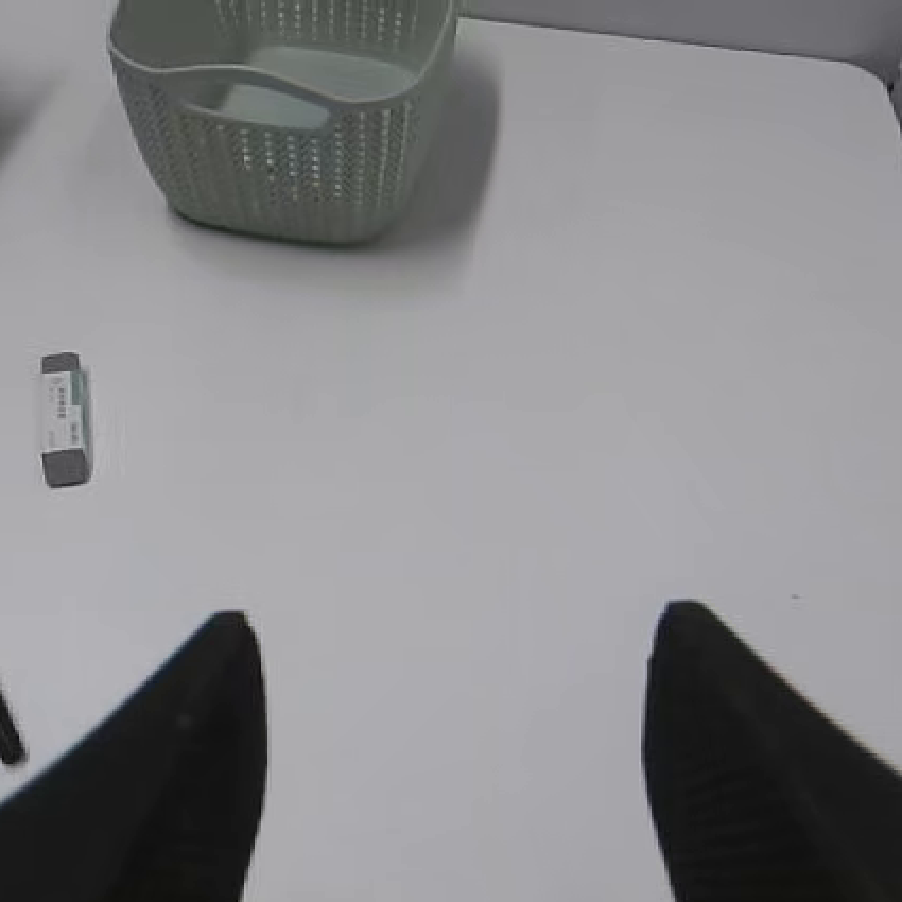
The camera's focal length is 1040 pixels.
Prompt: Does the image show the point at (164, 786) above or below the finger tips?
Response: In the image, the point at (164, 786) is below the finger tips.

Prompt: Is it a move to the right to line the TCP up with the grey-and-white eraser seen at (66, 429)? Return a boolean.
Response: False

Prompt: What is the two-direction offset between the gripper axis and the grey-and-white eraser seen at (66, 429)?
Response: It's 0.152 m left and 0.083 m down.

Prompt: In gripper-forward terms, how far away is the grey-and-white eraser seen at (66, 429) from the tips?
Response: 0.288 m from the fingertips.

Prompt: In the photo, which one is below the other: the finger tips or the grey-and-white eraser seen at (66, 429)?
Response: The finger tips appear below the grey-and-white eraser seen at (66, 429) in the photo.

